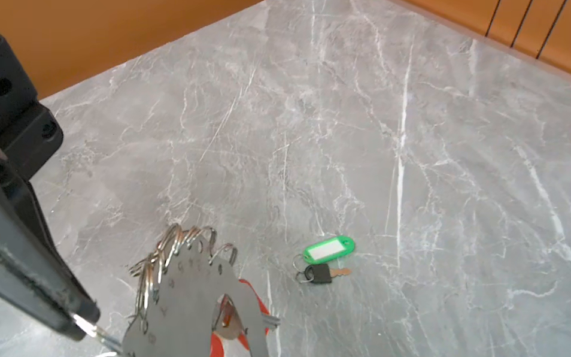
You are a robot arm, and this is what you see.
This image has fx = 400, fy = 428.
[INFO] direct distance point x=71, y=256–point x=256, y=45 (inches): 16
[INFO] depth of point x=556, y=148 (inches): 19
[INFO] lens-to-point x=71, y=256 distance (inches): 15
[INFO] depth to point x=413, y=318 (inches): 14
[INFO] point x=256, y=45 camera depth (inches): 25
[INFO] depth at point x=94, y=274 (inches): 15
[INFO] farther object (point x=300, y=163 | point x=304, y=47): point x=304, y=47
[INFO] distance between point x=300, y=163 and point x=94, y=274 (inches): 10
